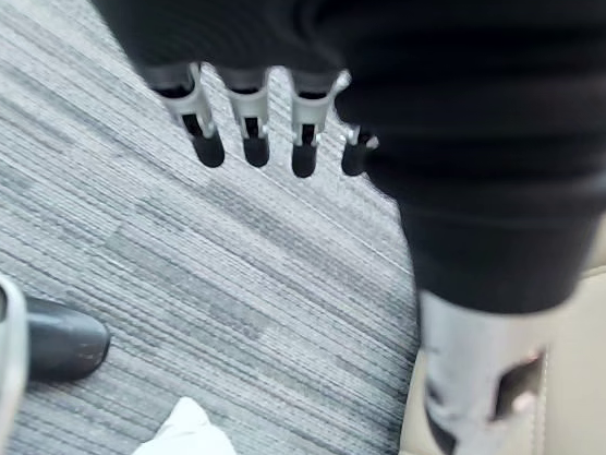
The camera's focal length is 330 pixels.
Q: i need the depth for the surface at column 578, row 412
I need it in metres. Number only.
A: 0.230
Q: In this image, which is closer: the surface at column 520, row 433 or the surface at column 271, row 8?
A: surface at column 271, row 8
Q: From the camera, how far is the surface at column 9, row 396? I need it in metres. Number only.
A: 0.166
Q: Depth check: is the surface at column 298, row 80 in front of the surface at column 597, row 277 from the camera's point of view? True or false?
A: true
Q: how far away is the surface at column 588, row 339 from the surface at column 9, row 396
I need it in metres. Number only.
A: 0.378
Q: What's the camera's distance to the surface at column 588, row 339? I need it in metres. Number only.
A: 0.251
